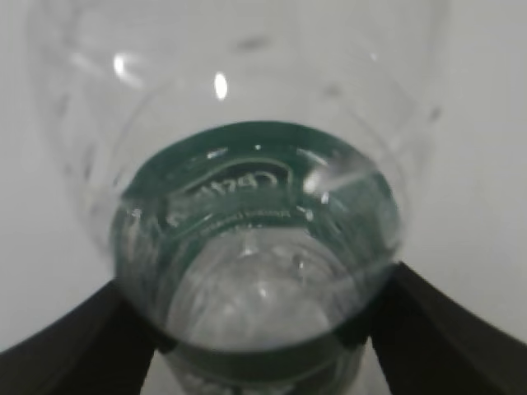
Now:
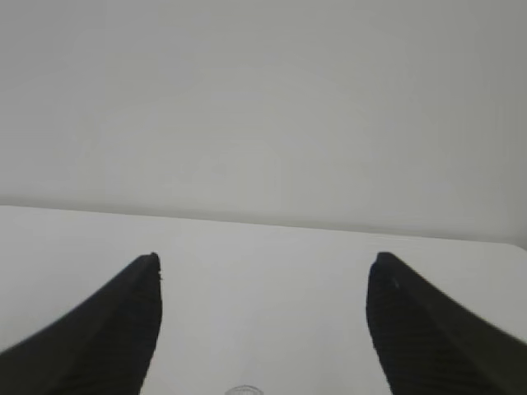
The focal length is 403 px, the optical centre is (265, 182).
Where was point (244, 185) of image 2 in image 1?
out of view
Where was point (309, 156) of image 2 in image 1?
out of view
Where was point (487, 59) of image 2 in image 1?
out of view
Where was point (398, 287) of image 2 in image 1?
on the gripper
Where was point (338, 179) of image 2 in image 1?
out of view
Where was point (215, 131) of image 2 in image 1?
out of view
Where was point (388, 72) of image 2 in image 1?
out of view
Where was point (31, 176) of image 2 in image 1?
out of view
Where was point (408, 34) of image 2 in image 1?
out of view
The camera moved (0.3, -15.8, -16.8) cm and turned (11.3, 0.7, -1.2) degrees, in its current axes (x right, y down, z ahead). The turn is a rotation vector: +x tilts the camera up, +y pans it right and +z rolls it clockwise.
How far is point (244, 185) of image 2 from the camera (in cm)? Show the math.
In image 1: out of view, so can't triangulate
Estimated depth ≈ 56.0 cm
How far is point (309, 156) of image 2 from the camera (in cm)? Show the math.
In image 1: out of view, so can't triangulate
Estimated depth ≈ 52.0 cm
